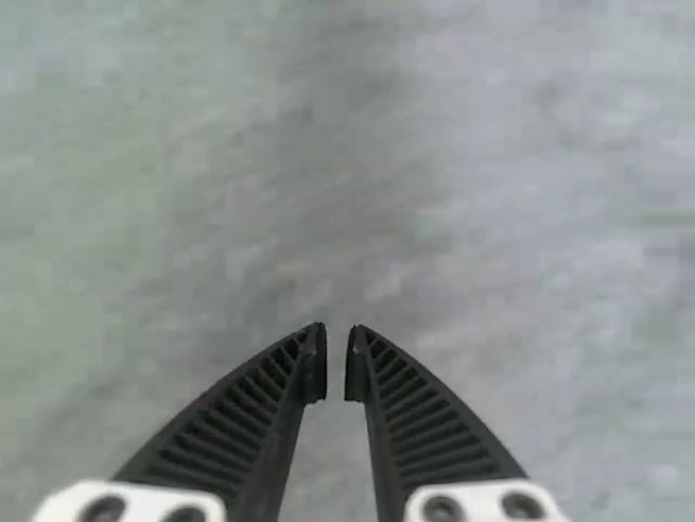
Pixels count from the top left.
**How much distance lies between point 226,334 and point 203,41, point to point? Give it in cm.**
~9.4 cm.

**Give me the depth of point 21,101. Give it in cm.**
~15.2 cm.

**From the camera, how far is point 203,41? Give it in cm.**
~15.9 cm.

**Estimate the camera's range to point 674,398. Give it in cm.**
~16.1 cm.

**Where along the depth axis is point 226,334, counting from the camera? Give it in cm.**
~15.0 cm.

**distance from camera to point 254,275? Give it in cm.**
~15.3 cm.

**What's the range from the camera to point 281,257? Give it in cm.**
~15.4 cm.

